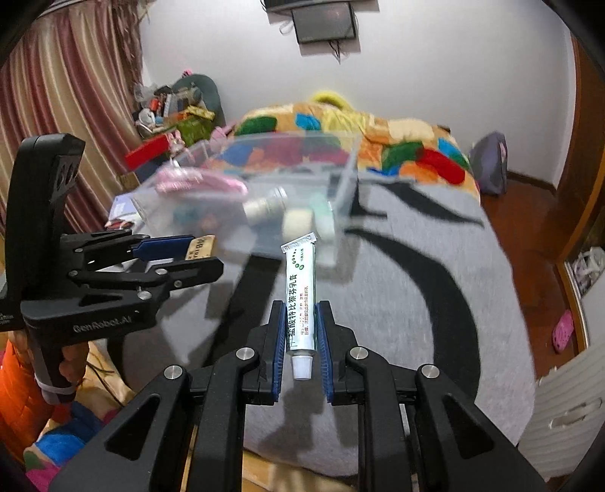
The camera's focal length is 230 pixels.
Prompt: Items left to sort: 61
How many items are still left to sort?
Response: There are 61 items left to sort.

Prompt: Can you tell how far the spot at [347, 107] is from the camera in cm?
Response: 141.5 centimetres.

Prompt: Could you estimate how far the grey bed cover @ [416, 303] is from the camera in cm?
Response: 16.5 centimetres.

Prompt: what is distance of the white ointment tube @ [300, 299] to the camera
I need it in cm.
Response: 11.9 centimetres.

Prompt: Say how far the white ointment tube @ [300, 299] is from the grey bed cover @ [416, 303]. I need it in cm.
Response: 10.5 centimetres.

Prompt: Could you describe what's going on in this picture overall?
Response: A gripper is at work over a bed with a grey and black cover, with a clear plastic bin of small items on top and a colourful bedspread bunched up behind it. A second black gripper, marked GenRobot.AI, reaches in from the left, with a hand in an orange sleeve near its handle. Striped curtains, a pile of toys and a reddish-brown floor surround the bed.

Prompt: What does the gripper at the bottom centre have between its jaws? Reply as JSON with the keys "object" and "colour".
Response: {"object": "tube with a cap", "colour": "white"}

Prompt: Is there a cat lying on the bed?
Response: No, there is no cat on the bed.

